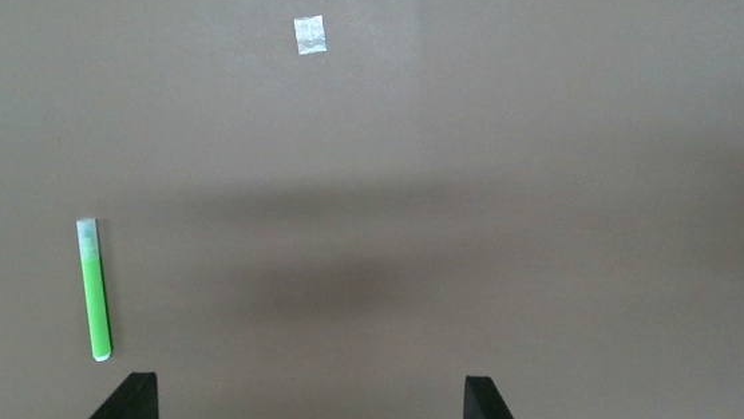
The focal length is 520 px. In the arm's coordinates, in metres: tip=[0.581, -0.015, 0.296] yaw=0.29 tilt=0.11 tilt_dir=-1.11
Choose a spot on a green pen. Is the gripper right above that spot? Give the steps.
Green pen: at (87, 225)
Spot straight below the gripper: (327, 194)
Gap right in the image ≈ -0.213 m
Gap up in the image ≈ -0.023 m
Image right, in the arm's axes = (cos(yaw), sin(yaw)) = (cos(0.29), sin(0.29)) = (0.958, 0.286)
Image up, in the arm's axes = (-sin(yaw), cos(yaw)) = (-0.286, 0.958)
Move = gap right * image right + gap up * image up = -0.213 * (0.958, 0.286) + (-0.023) * (-0.286, 0.958) = (-0.197, -0.083) m
New position = tip + move = (0.581, -0.015) + (-0.197, -0.083) = (0.384, -0.098) m
Distance to move = sqrt((-0.197)^2 + (-0.083)^2) = 0.214 m
Lined up (within 0.02 m)? 0.214 >= 0.02, so no
